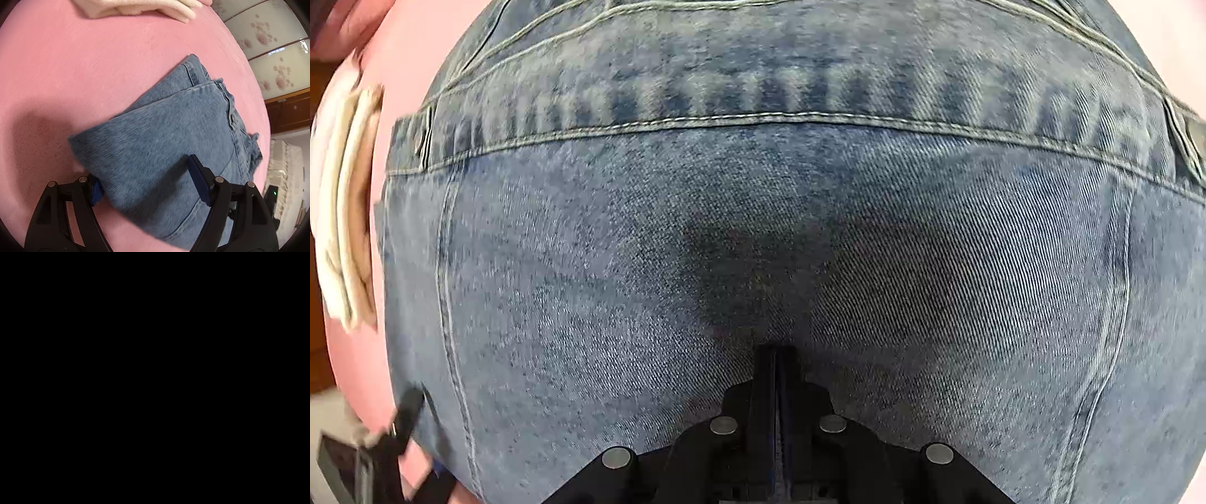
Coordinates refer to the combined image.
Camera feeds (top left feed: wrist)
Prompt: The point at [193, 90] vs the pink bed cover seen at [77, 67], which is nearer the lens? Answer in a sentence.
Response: The closer one is the pink bed cover seen at [77, 67].

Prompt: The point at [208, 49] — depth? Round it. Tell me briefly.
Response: About 26 centimetres from the camera.

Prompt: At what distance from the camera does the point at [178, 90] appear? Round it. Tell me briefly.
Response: Roughly 15 centimetres from the viewpoint.

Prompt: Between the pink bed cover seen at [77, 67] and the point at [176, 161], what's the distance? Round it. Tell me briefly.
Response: approx 15 centimetres

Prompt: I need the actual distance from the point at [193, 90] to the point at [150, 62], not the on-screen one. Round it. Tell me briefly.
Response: About 7 centimetres, straight-line.

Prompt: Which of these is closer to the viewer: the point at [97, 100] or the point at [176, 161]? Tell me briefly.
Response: The point at [97, 100], I think.

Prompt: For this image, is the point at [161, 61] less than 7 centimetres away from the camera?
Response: No.

